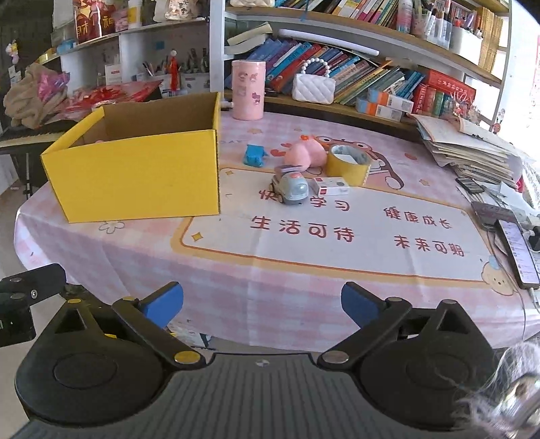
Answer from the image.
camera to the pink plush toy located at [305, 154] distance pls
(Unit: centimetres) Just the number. 40.5
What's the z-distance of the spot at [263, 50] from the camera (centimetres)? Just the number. 65.7
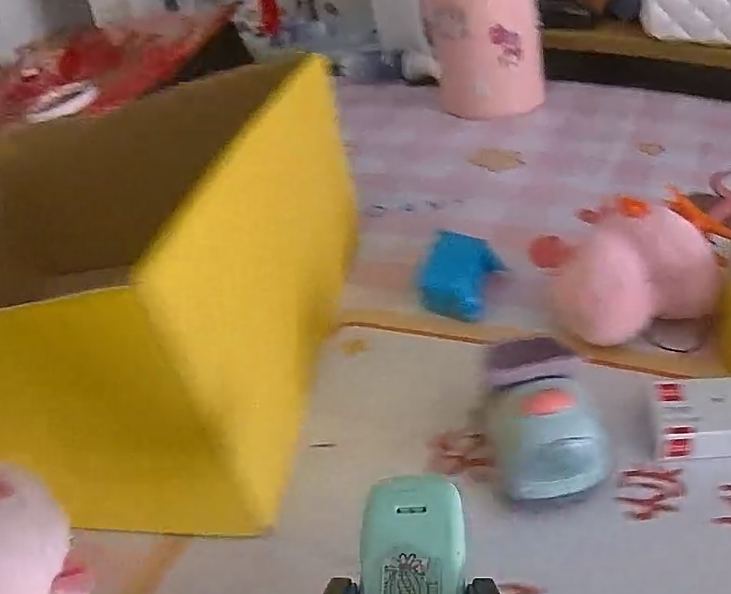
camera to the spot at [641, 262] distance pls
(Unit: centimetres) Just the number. 28.2
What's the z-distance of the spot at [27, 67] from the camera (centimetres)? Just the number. 86.4
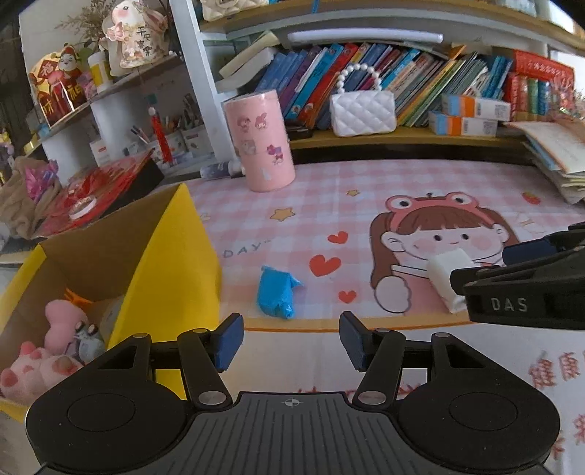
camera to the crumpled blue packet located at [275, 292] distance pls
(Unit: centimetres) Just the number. 23.9
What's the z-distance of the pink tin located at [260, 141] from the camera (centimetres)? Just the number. 39.2
